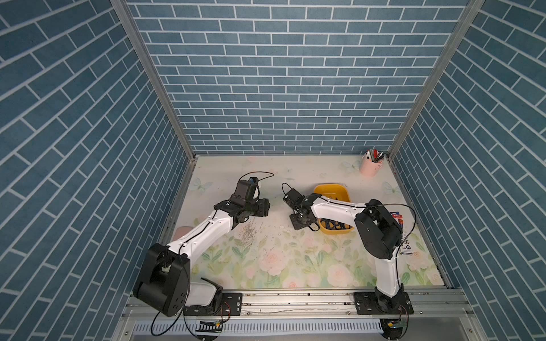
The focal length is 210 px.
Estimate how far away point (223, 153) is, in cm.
127.1
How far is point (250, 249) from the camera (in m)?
0.884
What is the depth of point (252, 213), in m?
0.750
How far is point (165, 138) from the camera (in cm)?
100.7
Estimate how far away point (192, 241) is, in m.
0.478
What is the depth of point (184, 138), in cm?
115.1
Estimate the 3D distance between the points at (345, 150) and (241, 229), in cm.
75.2
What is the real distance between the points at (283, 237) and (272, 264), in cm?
12.0
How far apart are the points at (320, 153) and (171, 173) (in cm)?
83.1
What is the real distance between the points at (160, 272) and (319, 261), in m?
0.585
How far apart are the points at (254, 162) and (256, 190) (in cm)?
52.2
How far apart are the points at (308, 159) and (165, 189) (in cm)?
76.3
